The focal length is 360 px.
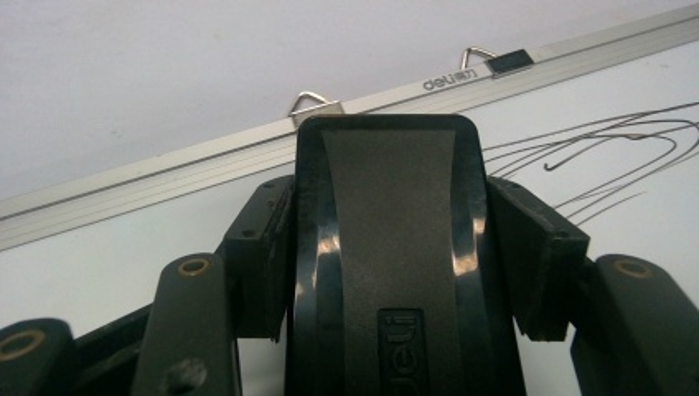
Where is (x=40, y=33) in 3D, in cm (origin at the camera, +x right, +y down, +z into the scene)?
(-14.1, -7.5, 16.2)

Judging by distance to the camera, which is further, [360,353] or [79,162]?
[79,162]

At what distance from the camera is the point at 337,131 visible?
9.5 cm

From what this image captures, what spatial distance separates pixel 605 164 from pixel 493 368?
4.05 inches

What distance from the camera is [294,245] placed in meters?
0.082

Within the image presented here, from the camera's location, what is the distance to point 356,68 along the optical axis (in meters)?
0.156

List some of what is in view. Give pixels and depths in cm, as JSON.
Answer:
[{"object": "black eraser", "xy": [388, 248], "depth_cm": 7.9}]

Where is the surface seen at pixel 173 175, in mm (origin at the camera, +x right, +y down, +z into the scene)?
(-60, -8, 121)

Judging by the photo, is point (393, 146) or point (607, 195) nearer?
point (393, 146)

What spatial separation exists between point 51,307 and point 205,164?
6.2cm

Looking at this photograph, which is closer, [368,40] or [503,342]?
[503,342]

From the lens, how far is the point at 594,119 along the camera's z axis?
0.138 meters

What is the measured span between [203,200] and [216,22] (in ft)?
0.314

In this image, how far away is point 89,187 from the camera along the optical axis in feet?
0.387

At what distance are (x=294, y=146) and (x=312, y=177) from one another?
4.1 centimetres

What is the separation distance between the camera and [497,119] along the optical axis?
134 mm

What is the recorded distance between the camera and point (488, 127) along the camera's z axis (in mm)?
133

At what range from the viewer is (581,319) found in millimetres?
64
